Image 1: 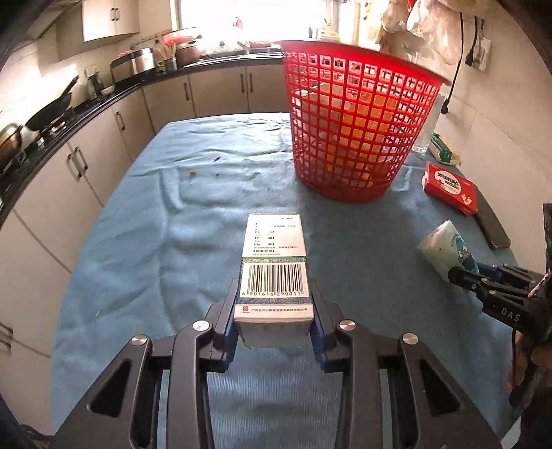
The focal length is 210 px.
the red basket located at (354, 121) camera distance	16.5 centimetres
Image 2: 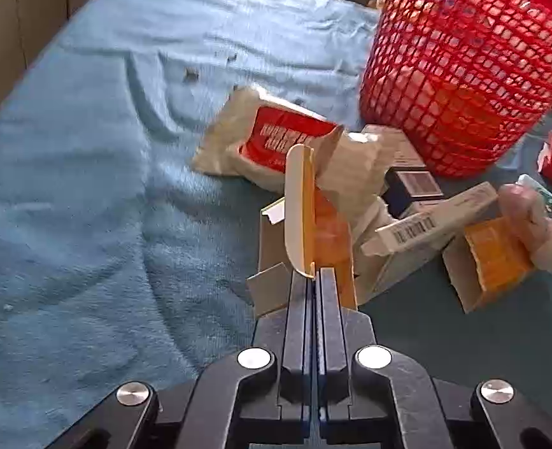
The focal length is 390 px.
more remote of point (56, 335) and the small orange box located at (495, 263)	the small orange box located at (495, 263)
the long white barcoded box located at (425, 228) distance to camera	20.0 centimetres
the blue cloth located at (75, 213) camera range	21.3 centimetres
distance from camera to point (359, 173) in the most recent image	22.6 centimetres
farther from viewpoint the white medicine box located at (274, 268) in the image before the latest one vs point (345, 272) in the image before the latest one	point (345, 272) in the image before the latest one
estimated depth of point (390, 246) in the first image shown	21.5 centimetres
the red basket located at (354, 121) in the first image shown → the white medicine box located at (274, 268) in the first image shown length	15.1 centimetres
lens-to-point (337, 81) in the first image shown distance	14.0 centimetres
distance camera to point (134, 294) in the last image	19.6 centimetres
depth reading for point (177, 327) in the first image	15.7 centimetres
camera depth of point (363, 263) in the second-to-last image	20.2 centimetres
